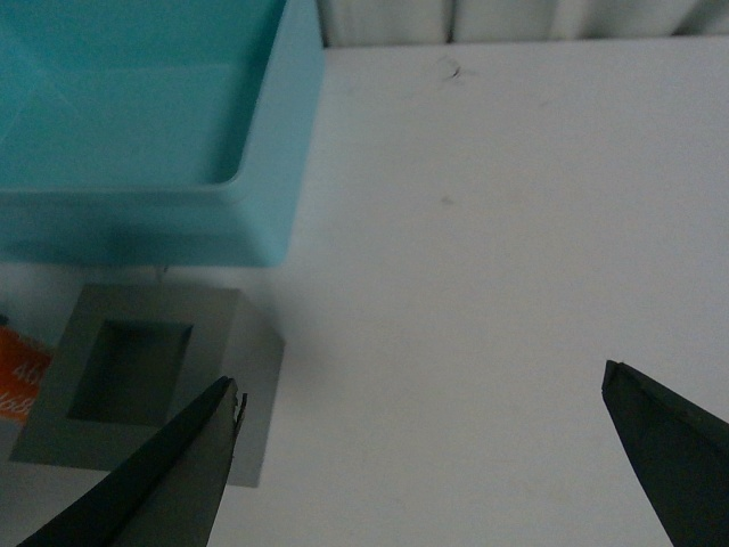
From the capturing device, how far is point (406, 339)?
29.3 centimetres

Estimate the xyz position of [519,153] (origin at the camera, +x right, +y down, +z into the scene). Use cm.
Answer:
(12.0, -9.7, 35.0)

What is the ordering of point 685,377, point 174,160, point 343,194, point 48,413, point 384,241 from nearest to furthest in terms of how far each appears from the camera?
point 48,413 → point 685,377 → point 384,241 → point 343,194 → point 174,160

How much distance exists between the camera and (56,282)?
34.7cm

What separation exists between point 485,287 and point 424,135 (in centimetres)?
14.3

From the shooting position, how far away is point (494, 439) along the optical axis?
10.21 inches

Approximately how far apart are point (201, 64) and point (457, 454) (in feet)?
1.338

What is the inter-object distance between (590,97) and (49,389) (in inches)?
16.55

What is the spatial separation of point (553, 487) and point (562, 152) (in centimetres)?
23.9

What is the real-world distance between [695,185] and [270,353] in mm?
316

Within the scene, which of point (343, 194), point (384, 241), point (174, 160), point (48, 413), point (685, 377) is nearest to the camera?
point (48, 413)

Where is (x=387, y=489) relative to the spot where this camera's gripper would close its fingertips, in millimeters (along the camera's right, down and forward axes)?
(5, 96, 154)

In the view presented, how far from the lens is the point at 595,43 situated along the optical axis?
393mm

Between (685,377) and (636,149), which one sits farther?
(636,149)

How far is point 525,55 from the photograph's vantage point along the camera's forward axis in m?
0.396

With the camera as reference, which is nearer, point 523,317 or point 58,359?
point 58,359

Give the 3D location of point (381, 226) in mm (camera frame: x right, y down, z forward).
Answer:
(12, -39, 335)

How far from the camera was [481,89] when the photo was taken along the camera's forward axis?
385 mm

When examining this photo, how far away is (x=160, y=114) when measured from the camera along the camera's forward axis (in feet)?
1.358

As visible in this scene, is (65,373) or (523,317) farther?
(523,317)

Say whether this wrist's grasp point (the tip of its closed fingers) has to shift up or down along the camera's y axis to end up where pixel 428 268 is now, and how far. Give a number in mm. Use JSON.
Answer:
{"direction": "up", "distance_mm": 30}

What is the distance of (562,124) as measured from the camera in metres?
0.358

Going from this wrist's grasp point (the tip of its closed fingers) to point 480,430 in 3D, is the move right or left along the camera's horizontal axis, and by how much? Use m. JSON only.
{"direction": "right", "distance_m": 0.059}

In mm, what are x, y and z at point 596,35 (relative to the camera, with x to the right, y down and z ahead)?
(205, -216, 399)

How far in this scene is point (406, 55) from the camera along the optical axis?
41.4 cm

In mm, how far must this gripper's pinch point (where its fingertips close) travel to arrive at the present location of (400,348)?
192

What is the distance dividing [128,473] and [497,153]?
1.113ft
